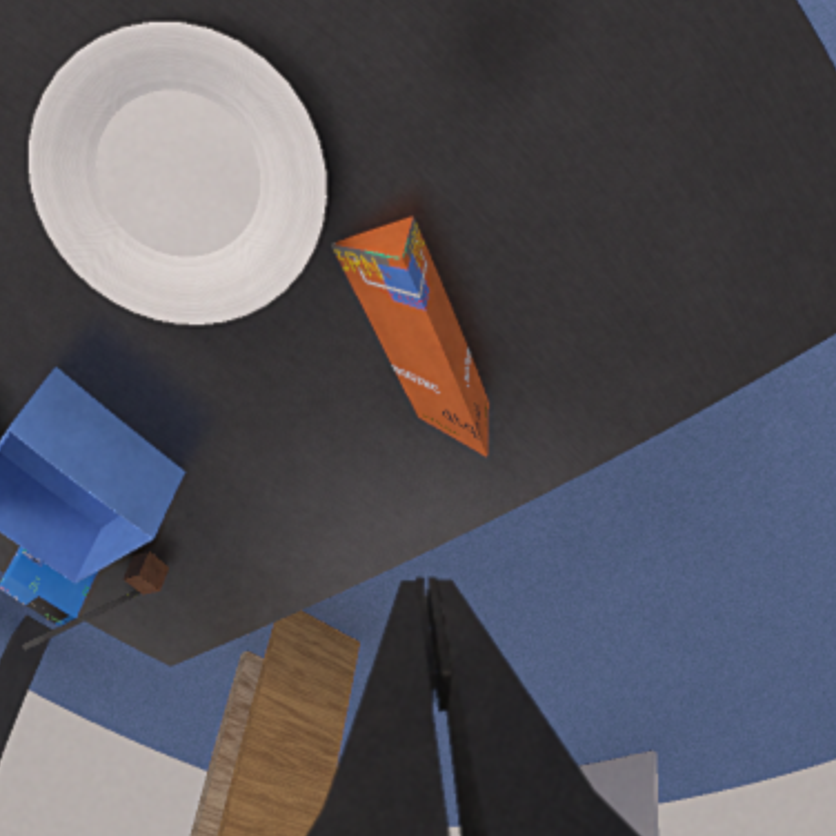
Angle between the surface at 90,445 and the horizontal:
90 deg
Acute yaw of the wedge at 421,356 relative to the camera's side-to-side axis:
69 deg
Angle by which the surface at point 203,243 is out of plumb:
89 deg
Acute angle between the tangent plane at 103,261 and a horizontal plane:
22 deg
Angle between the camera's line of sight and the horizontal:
48 deg
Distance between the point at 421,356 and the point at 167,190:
17.6cm
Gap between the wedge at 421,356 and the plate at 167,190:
1.6cm
